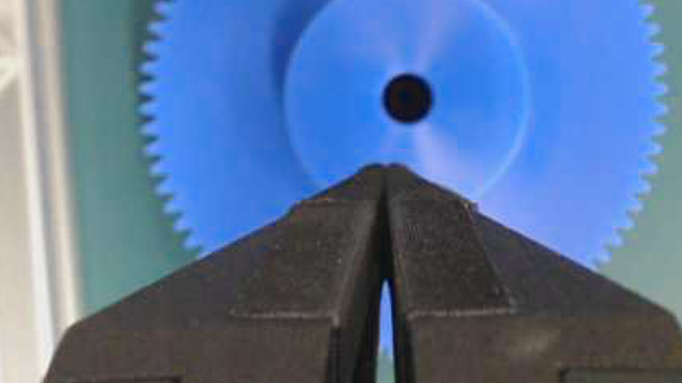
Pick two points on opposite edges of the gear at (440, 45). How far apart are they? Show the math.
True span ≈ 12.0 cm
Edges: (153, 38), (659, 51)
Span in the image = √((659 - 153)² + (51 - 38)²) = 506 px
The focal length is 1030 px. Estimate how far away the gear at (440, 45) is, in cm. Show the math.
Distance = focal length · true span / span in the image = 1030 · 12.0 / 506 = 24.4 cm
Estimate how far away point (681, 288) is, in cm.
26.2
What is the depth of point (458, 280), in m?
0.11
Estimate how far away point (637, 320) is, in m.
0.10
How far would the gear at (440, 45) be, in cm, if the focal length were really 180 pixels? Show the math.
Distance = focal length · true span / span in the image = 180 · 12.0 / 506 = 4.3 cm
